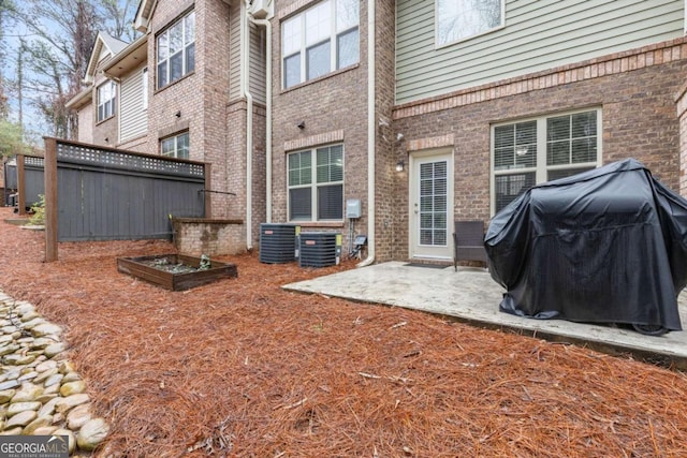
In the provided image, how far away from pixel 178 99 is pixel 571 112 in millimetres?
8440

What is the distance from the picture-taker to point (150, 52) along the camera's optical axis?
8.73 meters

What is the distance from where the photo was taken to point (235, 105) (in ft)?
24.2

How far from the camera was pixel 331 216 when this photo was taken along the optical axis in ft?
20.6

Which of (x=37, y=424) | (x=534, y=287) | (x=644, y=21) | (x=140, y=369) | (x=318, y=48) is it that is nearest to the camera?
(x=37, y=424)

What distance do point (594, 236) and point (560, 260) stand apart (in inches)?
10.8

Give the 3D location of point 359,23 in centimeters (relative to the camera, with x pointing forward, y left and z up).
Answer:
(581, -29, 390)

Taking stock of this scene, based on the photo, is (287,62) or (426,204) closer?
(426,204)

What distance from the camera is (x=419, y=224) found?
19.2 ft

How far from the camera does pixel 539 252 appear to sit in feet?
8.08

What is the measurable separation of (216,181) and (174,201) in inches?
44.4

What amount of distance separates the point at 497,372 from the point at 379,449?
3.03 ft

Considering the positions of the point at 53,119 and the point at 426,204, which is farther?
the point at 53,119

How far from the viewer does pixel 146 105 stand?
395 inches

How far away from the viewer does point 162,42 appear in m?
8.52

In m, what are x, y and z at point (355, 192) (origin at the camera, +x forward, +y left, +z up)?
(5.82, -0.23, 0.69)

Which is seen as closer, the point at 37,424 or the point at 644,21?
the point at 37,424

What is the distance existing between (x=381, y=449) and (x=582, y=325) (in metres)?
1.95

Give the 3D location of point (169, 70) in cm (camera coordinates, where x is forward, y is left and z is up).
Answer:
(834, 473, 431)

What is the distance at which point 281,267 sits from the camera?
547cm

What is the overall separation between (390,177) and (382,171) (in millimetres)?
270

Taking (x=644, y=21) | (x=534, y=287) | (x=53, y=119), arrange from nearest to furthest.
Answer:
(x=534, y=287) < (x=644, y=21) < (x=53, y=119)

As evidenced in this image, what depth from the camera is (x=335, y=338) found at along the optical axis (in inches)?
91.3
